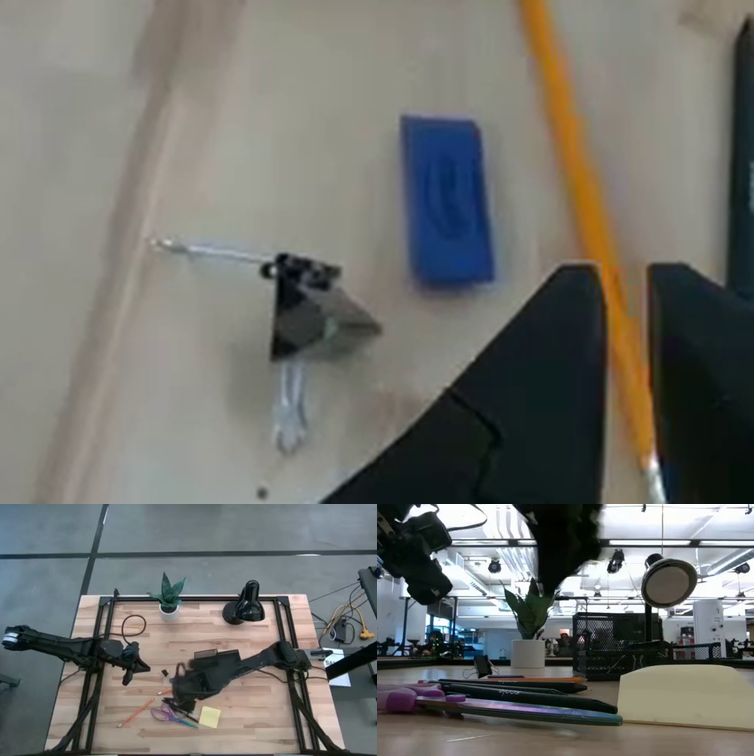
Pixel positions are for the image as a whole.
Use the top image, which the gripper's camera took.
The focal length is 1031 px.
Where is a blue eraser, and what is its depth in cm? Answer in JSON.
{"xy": [448, 198], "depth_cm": 26.3}
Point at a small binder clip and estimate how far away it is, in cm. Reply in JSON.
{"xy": [299, 312], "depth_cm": 21.3}
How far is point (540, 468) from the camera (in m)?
0.06
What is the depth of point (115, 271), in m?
0.23
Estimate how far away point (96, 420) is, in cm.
21.0
